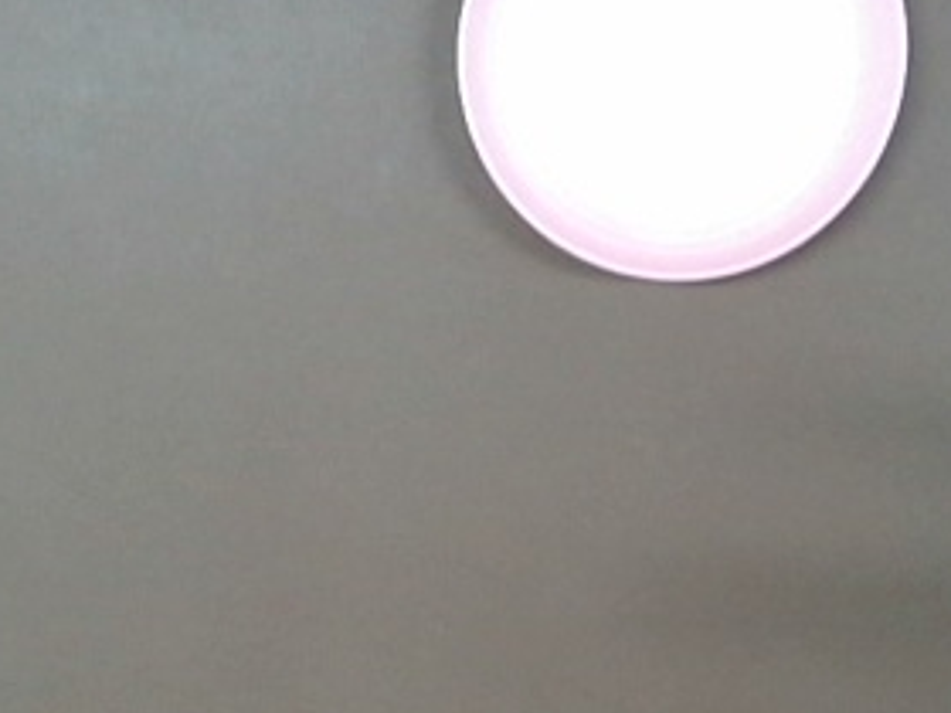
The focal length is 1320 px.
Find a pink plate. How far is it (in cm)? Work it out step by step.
Location: (684, 15)
Edges: (460, 50), (905, 50)
Size in pixels = 905 - 460 = 445 px
Actual size ≈ 19.7 cm
Depth = focal length × actual size / size in pixels = 1320 × 19.7 / 445 = 58.4 cm
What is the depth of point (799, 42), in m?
0.593
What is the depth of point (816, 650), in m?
0.651
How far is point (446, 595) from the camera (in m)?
0.653
